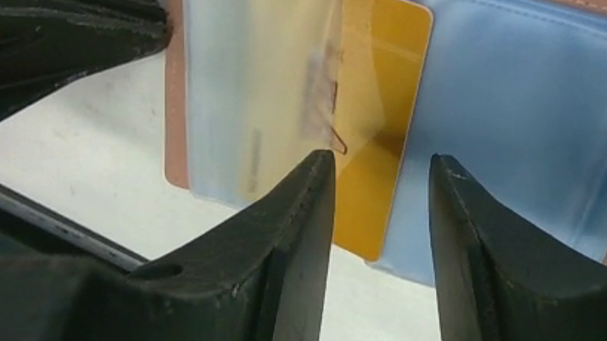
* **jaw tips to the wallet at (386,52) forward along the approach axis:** 2.8 cm.
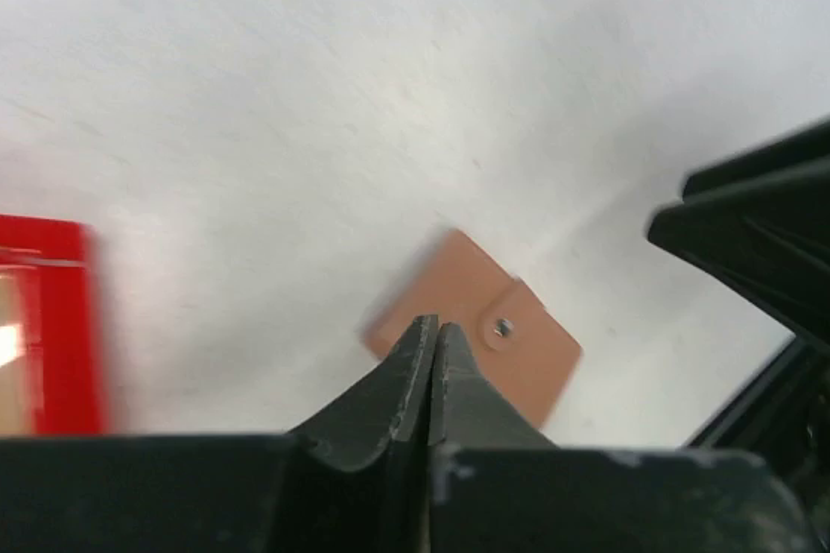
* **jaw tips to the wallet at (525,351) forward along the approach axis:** 7.9 cm.
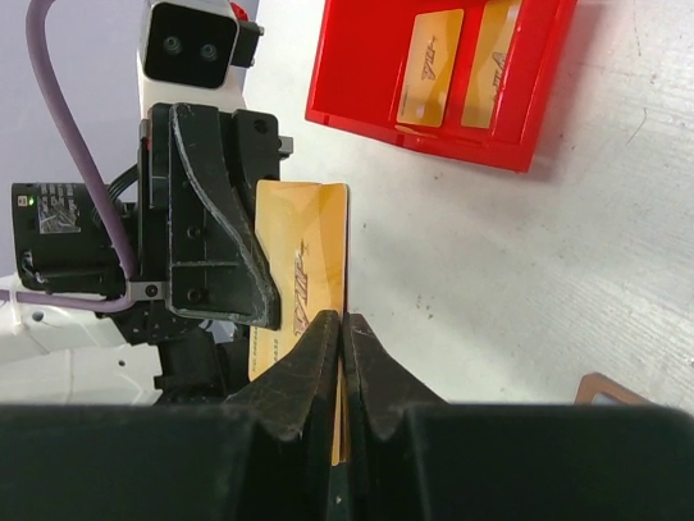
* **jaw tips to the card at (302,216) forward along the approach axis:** 4.0 cm.
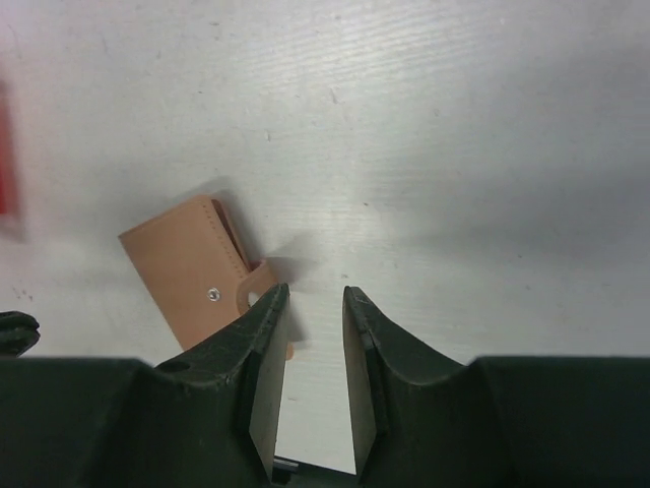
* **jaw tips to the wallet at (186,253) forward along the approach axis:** 5.4 cm.
